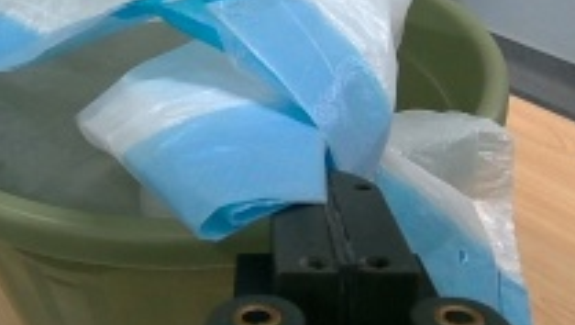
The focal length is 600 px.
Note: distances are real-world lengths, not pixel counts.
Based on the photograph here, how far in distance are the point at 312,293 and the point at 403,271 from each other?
1.2cm

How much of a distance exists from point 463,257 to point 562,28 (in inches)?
74.75

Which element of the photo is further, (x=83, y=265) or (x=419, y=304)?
(x=83, y=265)

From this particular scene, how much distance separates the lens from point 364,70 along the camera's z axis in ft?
0.448

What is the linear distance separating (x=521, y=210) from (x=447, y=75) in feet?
0.799

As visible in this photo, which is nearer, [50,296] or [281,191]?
[281,191]

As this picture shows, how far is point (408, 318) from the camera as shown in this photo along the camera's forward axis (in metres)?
0.072

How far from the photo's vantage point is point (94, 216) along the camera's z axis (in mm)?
136

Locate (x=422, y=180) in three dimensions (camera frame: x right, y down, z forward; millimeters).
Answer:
(31, 4, 140)

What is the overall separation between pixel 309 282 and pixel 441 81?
190 millimetres

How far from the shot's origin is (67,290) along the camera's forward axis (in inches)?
6.62

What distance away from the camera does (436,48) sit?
0.840 ft

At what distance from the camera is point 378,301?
77mm

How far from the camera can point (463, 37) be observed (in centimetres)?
23.9

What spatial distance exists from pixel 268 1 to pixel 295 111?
1.56 inches

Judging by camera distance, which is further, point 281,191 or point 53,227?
point 53,227

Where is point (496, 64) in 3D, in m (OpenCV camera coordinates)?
(0.073, -0.034, 0.212)

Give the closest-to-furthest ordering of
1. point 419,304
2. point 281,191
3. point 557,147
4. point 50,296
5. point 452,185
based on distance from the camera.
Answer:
point 419,304 → point 281,191 → point 452,185 → point 50,296 → point 557,147

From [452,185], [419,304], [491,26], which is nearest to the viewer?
[419,304]

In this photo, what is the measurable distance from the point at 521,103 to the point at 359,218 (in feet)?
1.740

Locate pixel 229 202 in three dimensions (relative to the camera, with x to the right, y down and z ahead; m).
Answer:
(-0.010, 0.007, 0.100)

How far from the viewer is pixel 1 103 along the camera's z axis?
20.0cm

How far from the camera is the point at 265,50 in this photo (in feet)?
0.449
